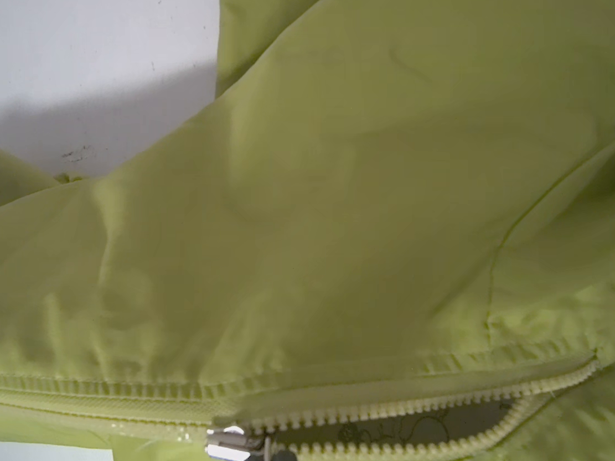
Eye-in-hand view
Prompt: Can you tell me which is farther away, the surface at (477, 134) or the surface at (118, 27)? Answer in a sentence.
Response: Of the surface at (477, 134) and the surface at (118, 27), the one farther from the camera is the surface at (118, 27).

Prompt: Depth-wise, the surface at (84, 138) or the surface at (397, 66): which comes first? Answer in a sentence.
Response: Of the surface at (84, 138) and the surface at (397, 66), the shallower in depth is the surface at (397, 66).

Prompt: What's the spatial distance between the surface at (84, 138) and the surface at (477, 134)? Answer in a sentence.
Response: Between the surface at (84, 138) and the surface at (477, 134), the distance is 28.5 cm.

Prompt: Measure how far the surface at (434, 39) and the surface at (118, 27) are from each other. Answer in a sentence.
Response: distance from the surface at (434, 39) to the surface at (118, 27) is roughly 23.5 cm

Prompt: Tell me which of the surface at (434, 39) and the surface at (79, 39) sits nearer to the lens. Answer in a sentence.
Response: Looking at the surface at (434, 39) and the surface at (79, 39), the camera sits closer to the surface at (434, 39).

